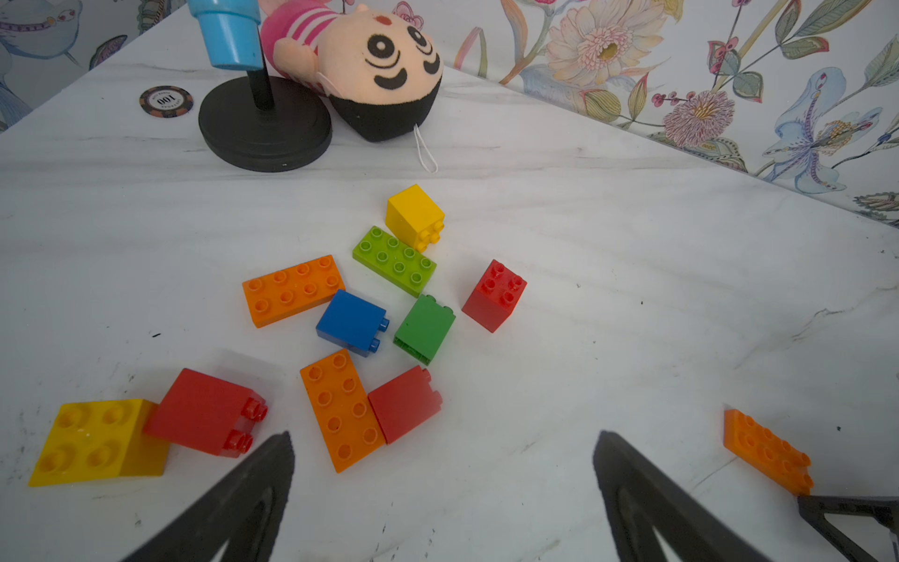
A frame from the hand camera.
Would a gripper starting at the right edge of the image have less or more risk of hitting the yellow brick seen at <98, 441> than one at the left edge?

less

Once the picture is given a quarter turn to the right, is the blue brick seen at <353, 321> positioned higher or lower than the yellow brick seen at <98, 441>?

lower

